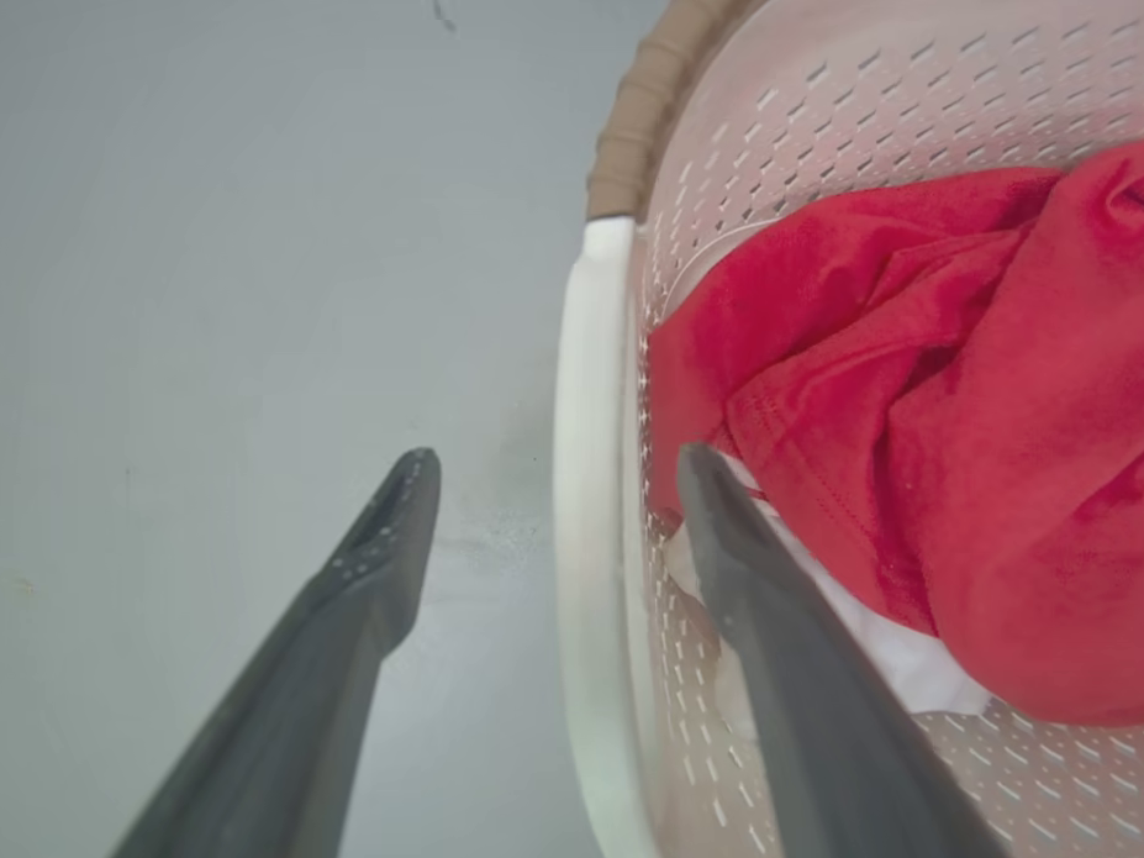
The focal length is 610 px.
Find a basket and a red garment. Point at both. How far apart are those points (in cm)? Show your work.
Basket: at (795, 100), depth ≈ 15.8 cm
Red garment: at (987, 356), depth ≈ 16.8 cm
Difference in the image plane ≈ 8.8 cm
Depth difference = 16.8 − 15.8 = 1.0 cm
Total distance = √(difference in the image plane² + depth difference²) = √(8.8² + 1.0²) = 8.9 cm
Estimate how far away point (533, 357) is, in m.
0.263
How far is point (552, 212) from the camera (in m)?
0.265
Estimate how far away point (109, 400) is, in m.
0.286
